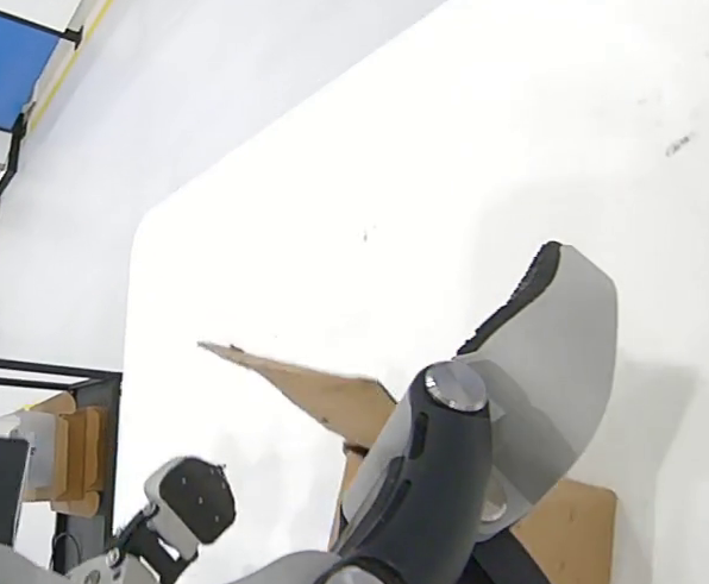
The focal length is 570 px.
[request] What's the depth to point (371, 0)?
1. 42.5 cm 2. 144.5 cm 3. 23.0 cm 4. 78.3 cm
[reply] 2
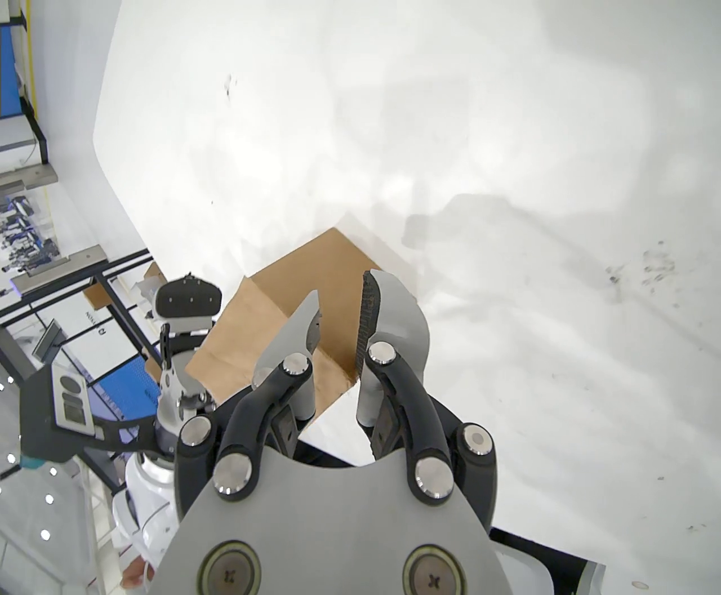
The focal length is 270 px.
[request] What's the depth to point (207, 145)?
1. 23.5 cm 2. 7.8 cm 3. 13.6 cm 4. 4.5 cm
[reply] 1
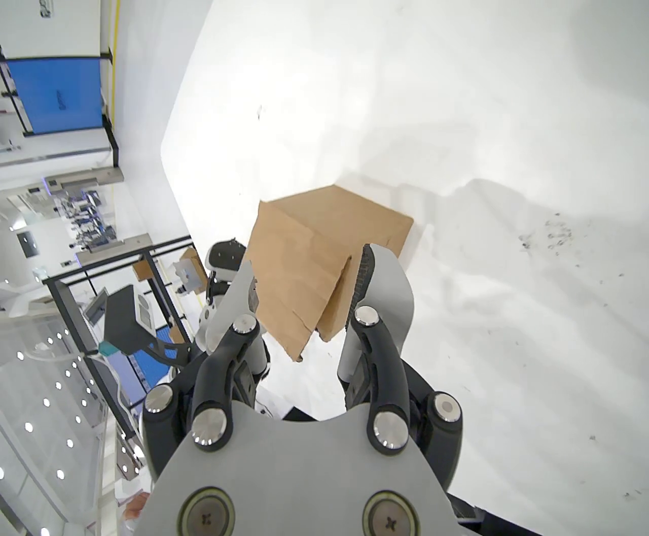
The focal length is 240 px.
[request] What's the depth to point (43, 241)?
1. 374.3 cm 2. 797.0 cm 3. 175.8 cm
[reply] 1
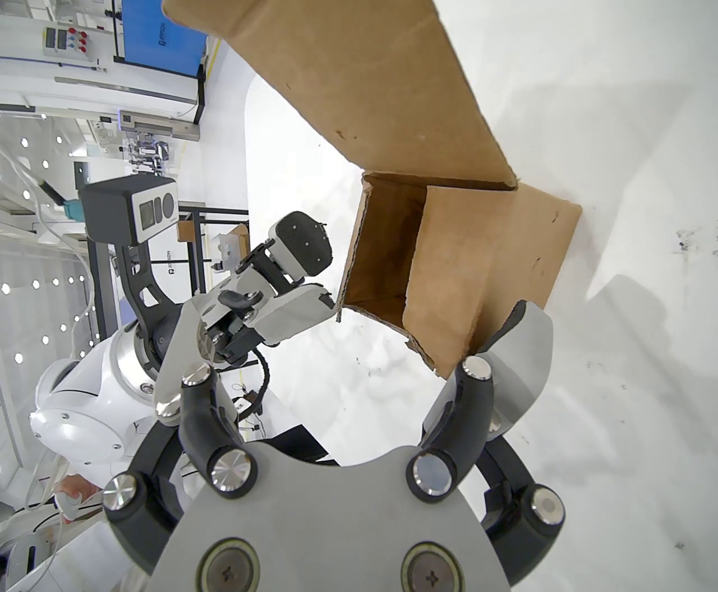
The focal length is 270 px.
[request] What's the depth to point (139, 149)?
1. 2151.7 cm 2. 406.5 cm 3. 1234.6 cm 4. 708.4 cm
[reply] 2
